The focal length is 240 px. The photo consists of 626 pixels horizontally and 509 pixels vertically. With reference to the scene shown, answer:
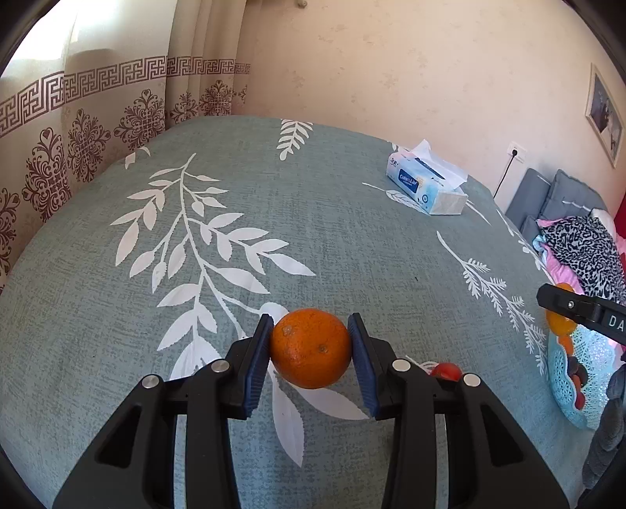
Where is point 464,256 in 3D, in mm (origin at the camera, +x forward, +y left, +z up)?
(271, -202, 3)

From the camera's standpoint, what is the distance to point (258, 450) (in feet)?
0.329

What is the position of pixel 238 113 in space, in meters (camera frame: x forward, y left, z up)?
(0.876, 0.311, 0.627)

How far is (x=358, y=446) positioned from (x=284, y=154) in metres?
0.388

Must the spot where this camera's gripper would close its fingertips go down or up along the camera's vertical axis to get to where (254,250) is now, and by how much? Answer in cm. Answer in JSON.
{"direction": "up", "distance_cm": 4.2}

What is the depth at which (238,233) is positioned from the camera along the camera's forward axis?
0.221 m

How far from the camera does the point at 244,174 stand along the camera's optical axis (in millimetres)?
298

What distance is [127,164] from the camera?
261mm

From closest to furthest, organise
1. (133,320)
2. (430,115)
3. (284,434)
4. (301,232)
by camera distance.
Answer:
(284,434) < (133,320) < (301,232) < (430,115)

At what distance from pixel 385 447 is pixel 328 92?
45.29 inches

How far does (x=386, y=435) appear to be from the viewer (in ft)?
0.386

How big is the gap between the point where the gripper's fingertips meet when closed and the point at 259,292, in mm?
64

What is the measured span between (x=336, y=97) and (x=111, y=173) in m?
0.975

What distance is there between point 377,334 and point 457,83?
1.275 metres

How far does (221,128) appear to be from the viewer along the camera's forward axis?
388mm

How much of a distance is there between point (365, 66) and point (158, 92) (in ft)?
2.870

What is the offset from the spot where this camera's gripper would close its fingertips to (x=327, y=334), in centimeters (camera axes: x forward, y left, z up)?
(-3.0, -0.8, 0.2)

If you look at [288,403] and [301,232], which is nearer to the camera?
[288,403]

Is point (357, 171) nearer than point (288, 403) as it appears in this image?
No

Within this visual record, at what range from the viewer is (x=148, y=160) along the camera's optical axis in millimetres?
281

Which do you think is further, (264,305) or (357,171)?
(357,171)

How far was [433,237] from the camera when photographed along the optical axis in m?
0.284

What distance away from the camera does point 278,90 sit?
87.4 centimetres

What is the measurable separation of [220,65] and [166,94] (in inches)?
9.85

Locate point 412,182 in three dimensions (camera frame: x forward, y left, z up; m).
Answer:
(0.338, -0.160, 0.119)

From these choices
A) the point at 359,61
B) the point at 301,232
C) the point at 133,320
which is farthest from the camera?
the point at 359,61

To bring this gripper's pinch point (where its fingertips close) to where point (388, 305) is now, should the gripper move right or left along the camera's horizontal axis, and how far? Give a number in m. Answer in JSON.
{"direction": "right", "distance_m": 0.067}
